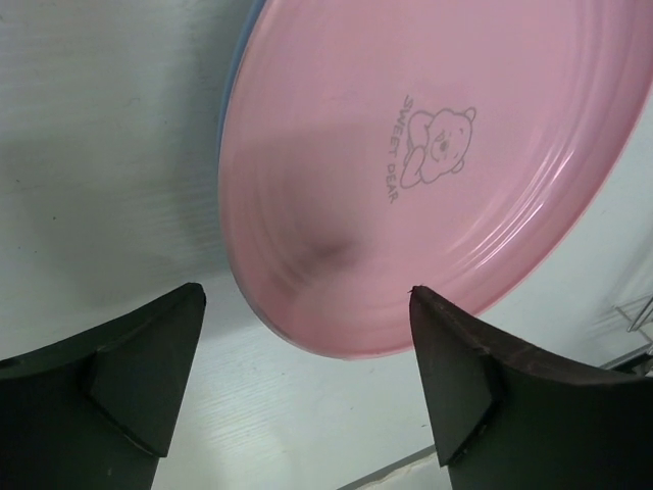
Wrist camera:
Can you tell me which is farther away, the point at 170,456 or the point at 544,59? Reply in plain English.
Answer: The point at 170,456 is further.
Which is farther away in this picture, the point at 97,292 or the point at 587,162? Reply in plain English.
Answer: That's the point at 587,162.
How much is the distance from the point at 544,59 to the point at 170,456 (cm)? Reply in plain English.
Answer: Approximately 29.8 cm.
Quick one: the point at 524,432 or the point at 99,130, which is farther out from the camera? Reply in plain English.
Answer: The more distant is the point at 99,130.
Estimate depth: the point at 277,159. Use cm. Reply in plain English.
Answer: Its depth is about 13.9 cm.
